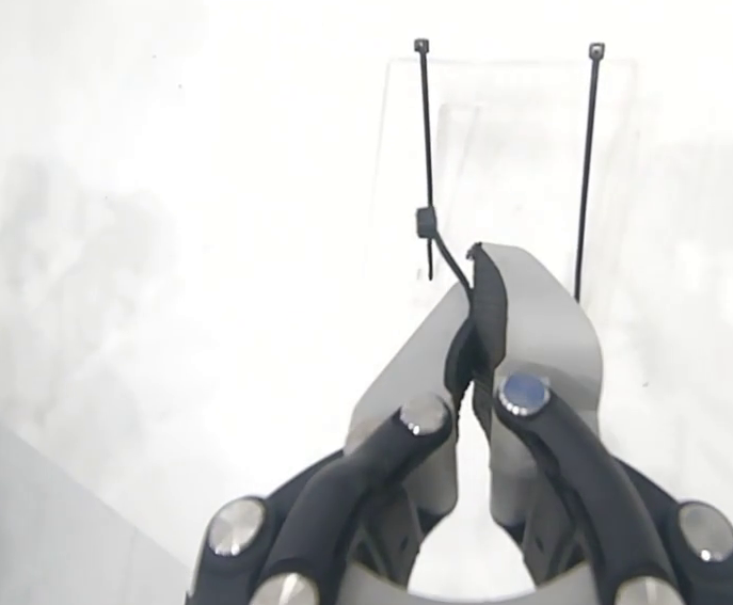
Guess how far the spot at (706,49) is from the lens.
1: 0.09 meters
2: 0.15 meters
2
please estimate depth for the spot at (177,81)
1: 1.14 meters
2: 0.59 meters
3: 0.16 meters
4: 0.31 meters
4
What's the range from the camera to the spot at (667,29)?
1: 0.10 meters
2: 0.16 meters
2
Is the spot at (537,28) more in the foreground than the spot at (148,488)?
1: Yes
2: No
1
The spot at (372,186) — depth?
1: 0.47 meters
2: 0.24 meters
3: 0.06 meters
4: 0.12 meters
2
